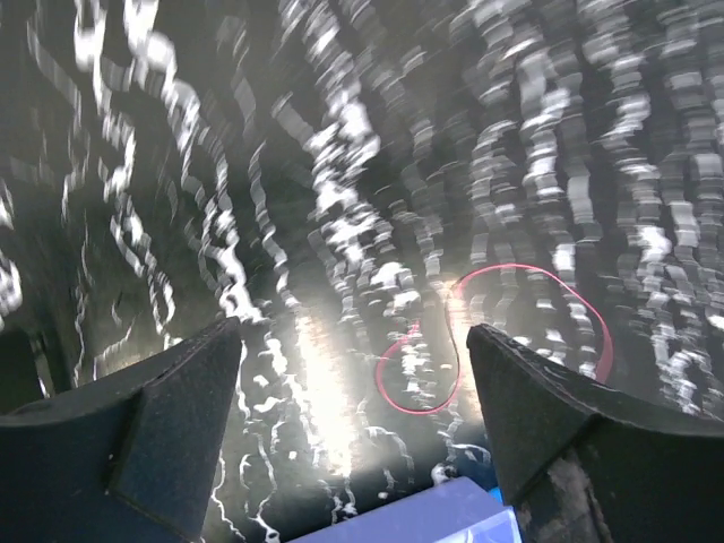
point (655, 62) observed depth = 49cm
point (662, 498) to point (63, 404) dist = 9cm
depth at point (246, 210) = 35cm
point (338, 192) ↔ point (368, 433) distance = 21cm
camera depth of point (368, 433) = 38cm
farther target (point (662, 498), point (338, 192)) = Point (338, 192)
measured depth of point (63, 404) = 7cm
